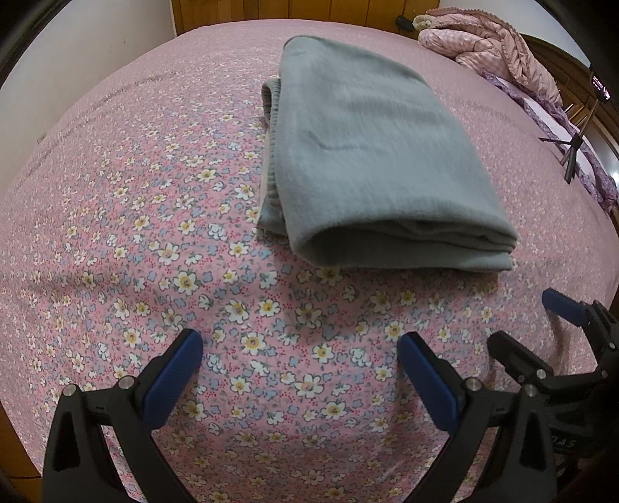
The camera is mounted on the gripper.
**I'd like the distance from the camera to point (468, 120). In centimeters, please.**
Around 24.8 centimeters.

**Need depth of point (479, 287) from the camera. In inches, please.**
Depth: 5.3 inches.

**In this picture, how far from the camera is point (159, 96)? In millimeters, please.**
Somewhere near 246 millimeters.

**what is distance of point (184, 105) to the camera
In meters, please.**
I'd estimate 0.224 meters.

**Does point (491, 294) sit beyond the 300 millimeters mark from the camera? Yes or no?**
No

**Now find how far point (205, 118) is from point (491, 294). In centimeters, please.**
They're about 30.8 centimeters apart.

